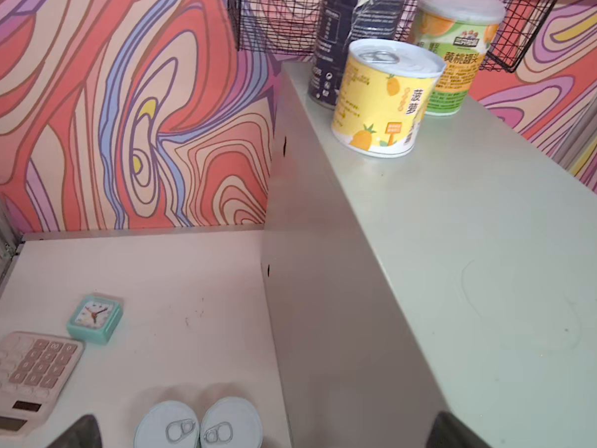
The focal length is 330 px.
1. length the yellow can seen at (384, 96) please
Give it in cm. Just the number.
9.2
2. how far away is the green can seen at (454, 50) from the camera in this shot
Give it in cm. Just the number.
30.5
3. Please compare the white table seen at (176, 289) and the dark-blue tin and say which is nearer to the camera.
dark-blue tin
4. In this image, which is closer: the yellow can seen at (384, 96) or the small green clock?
yellow can
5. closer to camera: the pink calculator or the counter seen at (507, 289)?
counter
